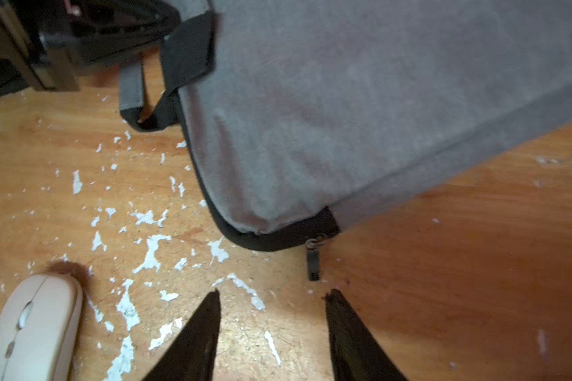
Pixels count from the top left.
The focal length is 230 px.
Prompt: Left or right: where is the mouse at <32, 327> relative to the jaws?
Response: Left.

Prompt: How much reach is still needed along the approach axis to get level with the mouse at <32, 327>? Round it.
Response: Approximately 3 centimeters.

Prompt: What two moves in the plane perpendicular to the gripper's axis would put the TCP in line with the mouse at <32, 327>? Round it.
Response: Left by 17 centimeters, down by 7 centimeters.

